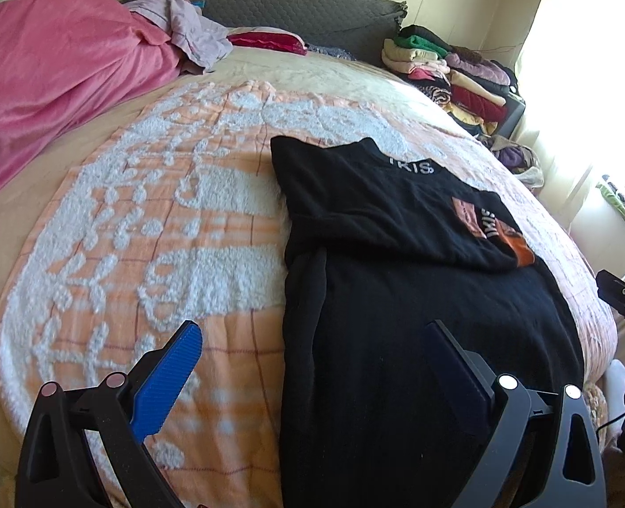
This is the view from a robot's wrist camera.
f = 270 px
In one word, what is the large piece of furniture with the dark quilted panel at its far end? Bed
From where this photo was taken, how far away is the spot at pixel <452, 358>? I need it in metres. Reply in plain English. Maybe 0.081 meters.
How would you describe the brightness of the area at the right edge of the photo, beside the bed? The area at the upper right is very bright and appears overexposed.
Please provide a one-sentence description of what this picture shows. A black garment lies partly folded on a bed covered with an orange-and-white blanket, with a pile of folded textiles in the background and two gripper jaws in the foreground.
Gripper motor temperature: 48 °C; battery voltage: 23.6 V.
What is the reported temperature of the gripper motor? It is 48 °C.
distance from camera to the spot at pixel <525, 141>? I need it in metres. Reply in plain English. Looks like 1.407 meters.
Taking the orange-and-white blanket at pixel <156, 233> as the closer one, how much farther is the spot at pixel <374, 63>? I need it in metres. Reply in plain English. About 1.450 meters further away.
What's the z-distance of the spot at pixel <292, 202> from the camera? I need it in metres. Reply in plain English. 0.247 meters or so.
